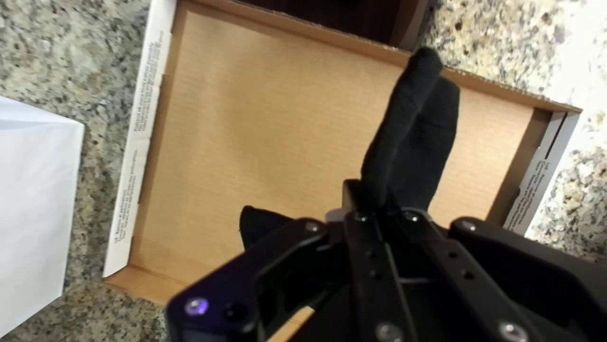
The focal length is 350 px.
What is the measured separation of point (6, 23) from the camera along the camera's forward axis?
386mm

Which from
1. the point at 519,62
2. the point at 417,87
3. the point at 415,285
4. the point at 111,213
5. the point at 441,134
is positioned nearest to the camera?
the point at 415,285

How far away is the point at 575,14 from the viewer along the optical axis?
1.083ft

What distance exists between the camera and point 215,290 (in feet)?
0.30

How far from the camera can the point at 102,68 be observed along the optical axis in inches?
15.24

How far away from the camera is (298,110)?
1.219 feet

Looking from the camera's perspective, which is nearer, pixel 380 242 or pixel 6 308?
pixel 380 242

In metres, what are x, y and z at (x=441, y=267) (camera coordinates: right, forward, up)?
(0.037, 0.095, -0.026)

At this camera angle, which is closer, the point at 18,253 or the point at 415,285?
the point at 415,285

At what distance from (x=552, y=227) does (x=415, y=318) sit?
37.3 centimetres

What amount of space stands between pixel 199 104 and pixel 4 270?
0.26m

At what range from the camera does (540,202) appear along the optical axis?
0.34 m

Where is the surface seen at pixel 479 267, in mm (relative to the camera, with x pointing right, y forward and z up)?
(47, 94, -26)

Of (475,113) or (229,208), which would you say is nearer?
(475,113)

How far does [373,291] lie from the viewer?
83mm

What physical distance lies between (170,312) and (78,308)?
478mm

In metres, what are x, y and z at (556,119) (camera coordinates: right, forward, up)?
(0.247, 0.343, 0.051)

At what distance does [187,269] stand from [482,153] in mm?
359

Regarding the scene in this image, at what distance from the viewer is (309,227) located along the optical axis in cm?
12.2

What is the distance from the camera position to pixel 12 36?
15.29 inches

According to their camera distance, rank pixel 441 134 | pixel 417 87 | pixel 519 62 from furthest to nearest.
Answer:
pixel 519 62 → pixel 441 134 → pixel 417 87

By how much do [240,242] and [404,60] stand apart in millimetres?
268

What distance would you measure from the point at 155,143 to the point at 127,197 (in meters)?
0.07
